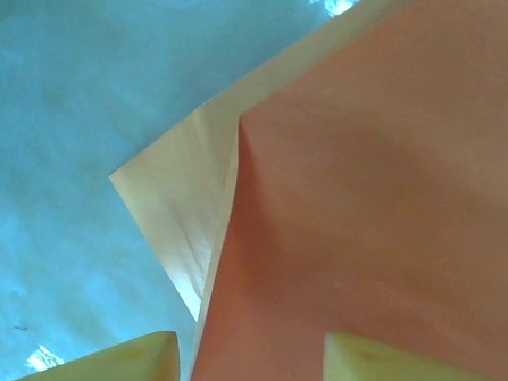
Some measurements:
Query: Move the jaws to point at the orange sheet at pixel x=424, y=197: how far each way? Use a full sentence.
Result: Before approaching the orange sheet at pixel x=424, y=197, the arm must first move 3.6cm right and 2.9cm up.
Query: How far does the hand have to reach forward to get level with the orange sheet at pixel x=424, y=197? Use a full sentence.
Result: The approach-axis offset between the TCP and the orange sheet at pixel x=424, y=197 is 1.4cm.
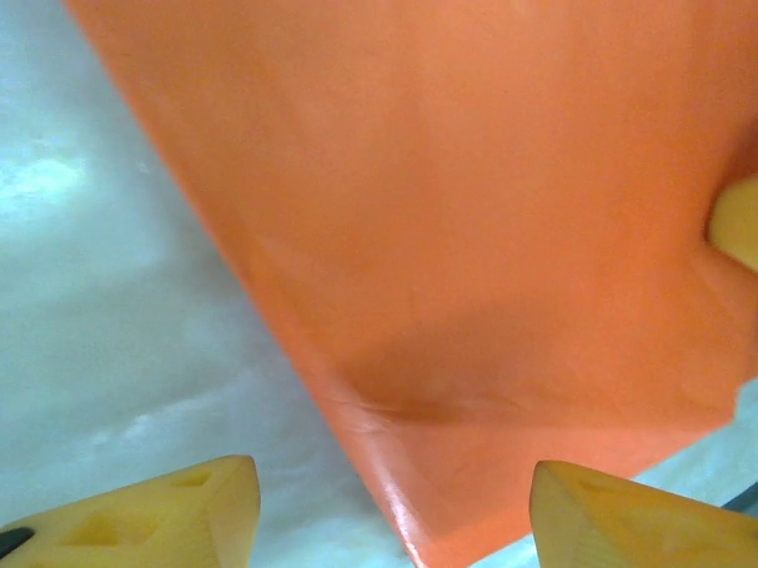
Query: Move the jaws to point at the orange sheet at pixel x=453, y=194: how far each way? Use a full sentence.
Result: Before approaching the orange sheet, the arm must first move 1.4cm right and 4.4cm up.
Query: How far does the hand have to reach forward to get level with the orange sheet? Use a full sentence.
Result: The approach-axis offset between the TCP and the orange sheet is 4.7cm.
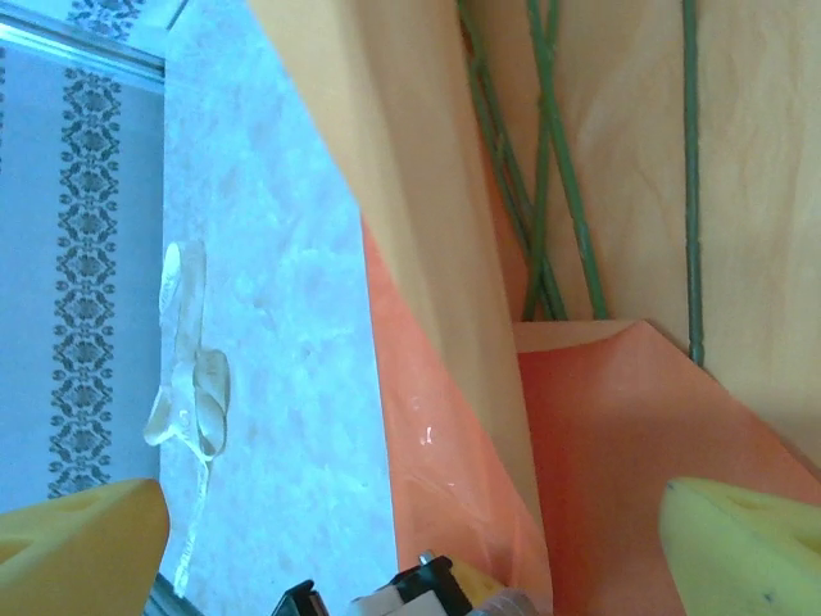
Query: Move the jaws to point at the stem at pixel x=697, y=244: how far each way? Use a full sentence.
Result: Before approaching the stem at pixel x=697, y=244, the arm must first move 10.1cm right and 1.7cm up.
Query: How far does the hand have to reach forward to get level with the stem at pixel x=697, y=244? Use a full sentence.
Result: The approach-axis offset between the TCP and the stem at pixel x=697, y=244 is 10.2cm.
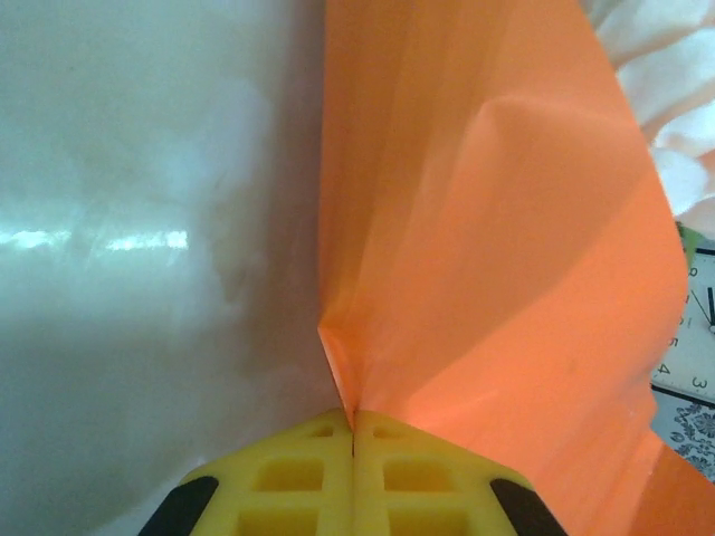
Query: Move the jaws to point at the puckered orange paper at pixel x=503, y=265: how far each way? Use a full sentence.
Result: Before approaching the puckered orange paper, the arm must first move 5.2cm right and 0.7cm up.
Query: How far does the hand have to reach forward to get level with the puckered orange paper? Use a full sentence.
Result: The approach-axis offset between the TCP and the puckered orange paper is 6.8cm.
